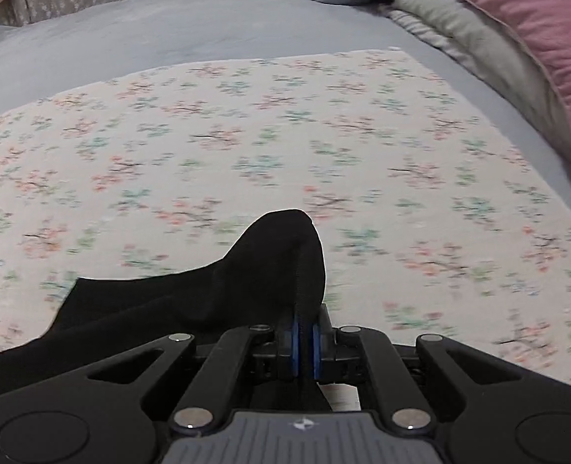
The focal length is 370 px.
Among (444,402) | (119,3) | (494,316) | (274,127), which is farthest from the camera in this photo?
(119,3)

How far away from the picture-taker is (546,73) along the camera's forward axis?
12.80 inches

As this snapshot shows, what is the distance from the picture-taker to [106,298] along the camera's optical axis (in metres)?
0.220

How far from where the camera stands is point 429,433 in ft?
0.179

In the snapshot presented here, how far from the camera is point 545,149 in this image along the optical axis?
360mm

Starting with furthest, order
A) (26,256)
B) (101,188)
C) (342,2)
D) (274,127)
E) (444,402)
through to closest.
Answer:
(342,2), (274,127), (101,188), (26,256), (444,402)

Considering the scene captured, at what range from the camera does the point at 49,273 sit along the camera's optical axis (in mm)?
253

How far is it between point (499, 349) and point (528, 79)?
1.203 feet

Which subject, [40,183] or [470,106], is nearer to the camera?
[40,183]

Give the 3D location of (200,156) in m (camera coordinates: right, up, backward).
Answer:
(-0.080, 0.071, -0.339)

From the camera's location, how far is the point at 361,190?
12.05 inches

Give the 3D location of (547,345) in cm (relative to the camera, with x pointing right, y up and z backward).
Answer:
(18.1, -8.0, -20.2)

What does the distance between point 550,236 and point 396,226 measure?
14.9 centimetres

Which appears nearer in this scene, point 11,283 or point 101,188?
point 11,283

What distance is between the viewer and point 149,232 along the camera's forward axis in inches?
10.92

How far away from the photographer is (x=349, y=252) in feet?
0.862

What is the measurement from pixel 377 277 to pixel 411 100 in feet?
0.895

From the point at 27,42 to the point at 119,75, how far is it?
611 millimetres

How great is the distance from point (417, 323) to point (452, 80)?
408 millimetres

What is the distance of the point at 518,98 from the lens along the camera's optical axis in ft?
1.363

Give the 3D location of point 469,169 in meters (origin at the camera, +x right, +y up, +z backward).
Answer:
(0.179, 0.061, -0.328)

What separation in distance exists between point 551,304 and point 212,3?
0.943 m

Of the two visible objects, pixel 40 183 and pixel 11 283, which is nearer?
pixel 11 283
